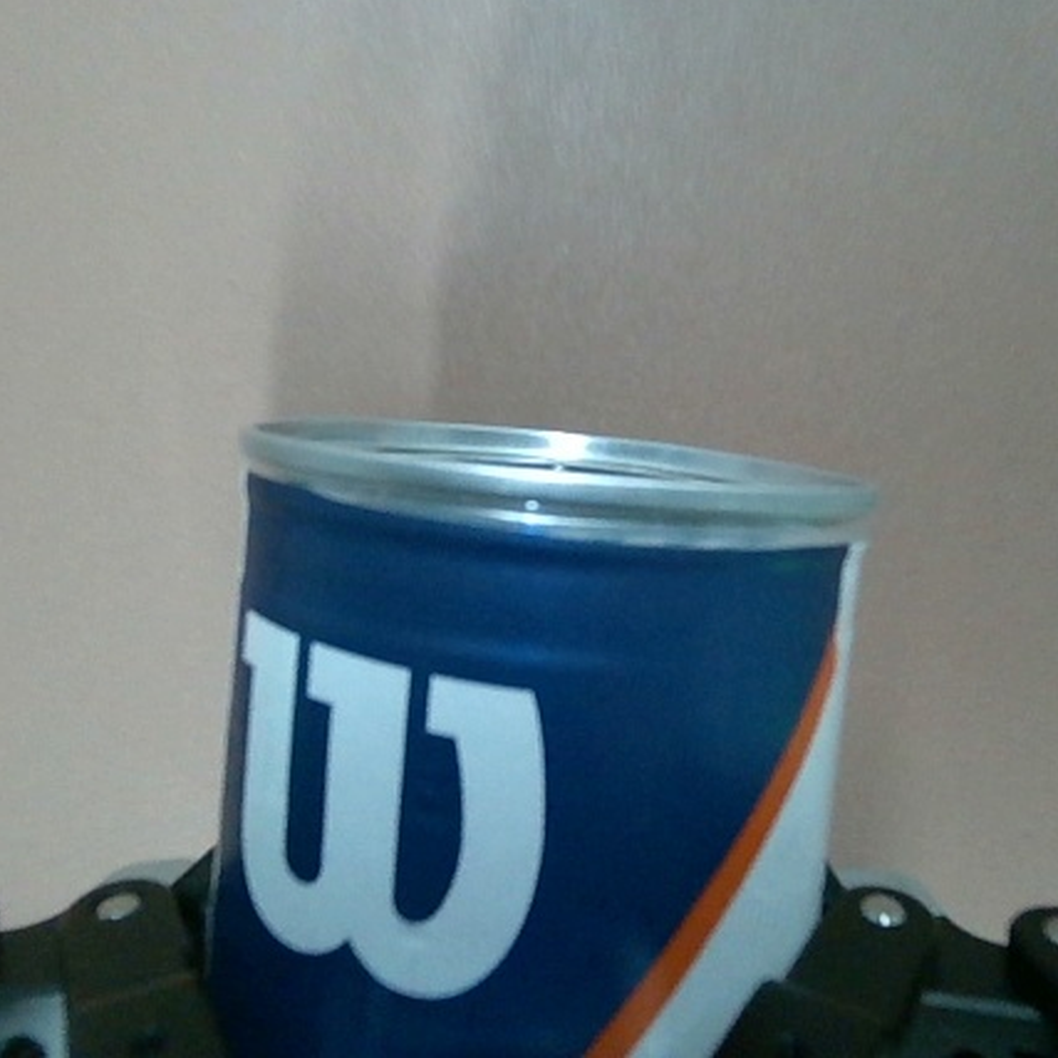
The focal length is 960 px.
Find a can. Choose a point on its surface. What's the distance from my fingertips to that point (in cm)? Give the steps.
Where the fingertips would meet: pixel (532, 837), depth ≈ 16.4 cm
Can: pixel (543, 662), depth ≈ 8.3 cm
Ahead = object depth − fingertip depth = 8.3 − 16.4 = -8.1 cm
Right of the fingertips ≈ 0.6 cm
Down from the fingertips ≈ -4.6 cm
Distance = √(ahead² + right² + down²) = √((-8.1)² + 0.6² + (-4.6)²) = 9.3 cm
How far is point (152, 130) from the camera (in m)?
0.19
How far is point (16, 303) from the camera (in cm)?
19.7
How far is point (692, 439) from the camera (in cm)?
19.8
